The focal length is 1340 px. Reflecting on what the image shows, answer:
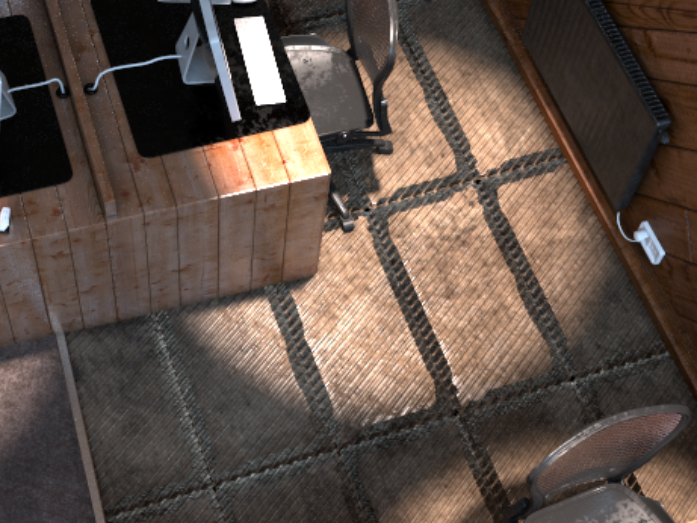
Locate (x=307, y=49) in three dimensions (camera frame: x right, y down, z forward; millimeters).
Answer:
(-176, -892, 5709)

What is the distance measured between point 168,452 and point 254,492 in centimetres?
38

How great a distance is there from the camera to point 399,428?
538 cm

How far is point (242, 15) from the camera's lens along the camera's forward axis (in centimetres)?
544

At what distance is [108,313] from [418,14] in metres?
2.20

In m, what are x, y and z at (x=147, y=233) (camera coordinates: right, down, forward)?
(-0.76, -0.11, 5.02)

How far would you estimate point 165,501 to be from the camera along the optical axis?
16.8 feet

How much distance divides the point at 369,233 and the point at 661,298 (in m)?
1.25

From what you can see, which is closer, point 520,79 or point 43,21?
point 43,21

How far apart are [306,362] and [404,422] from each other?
1.55 ft

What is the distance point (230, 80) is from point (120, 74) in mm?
561

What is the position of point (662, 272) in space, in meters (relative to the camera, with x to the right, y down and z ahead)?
(1.30, 0.05, 5.68)

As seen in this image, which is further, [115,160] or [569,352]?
[569,352]

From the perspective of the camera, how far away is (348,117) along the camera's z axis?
5.57 m

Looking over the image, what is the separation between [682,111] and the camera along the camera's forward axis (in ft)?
17.2

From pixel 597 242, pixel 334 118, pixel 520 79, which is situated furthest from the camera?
pixel 520 79

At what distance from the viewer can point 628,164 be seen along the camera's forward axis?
18.2 feet

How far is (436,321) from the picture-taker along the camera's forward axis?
564 centimetres

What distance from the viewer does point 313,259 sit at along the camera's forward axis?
5588 mm

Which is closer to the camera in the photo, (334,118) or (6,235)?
(6,235)

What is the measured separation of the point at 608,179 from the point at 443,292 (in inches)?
32.7

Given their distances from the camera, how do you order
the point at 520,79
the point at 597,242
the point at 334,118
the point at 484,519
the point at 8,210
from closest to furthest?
1. the point at 8,210
2. the point at 484,519
3. the point at 334,118
4. the point at 597,242
5. the point at 520,79

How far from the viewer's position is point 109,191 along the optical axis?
4.85 metres
